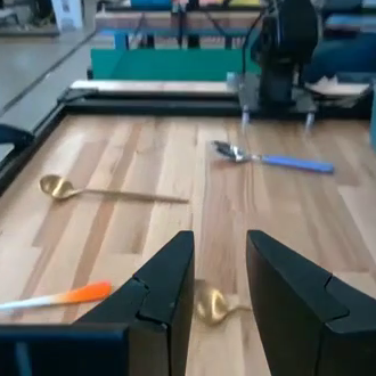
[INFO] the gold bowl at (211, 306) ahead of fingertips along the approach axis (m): 0.16
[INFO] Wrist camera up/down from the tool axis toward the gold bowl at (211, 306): down
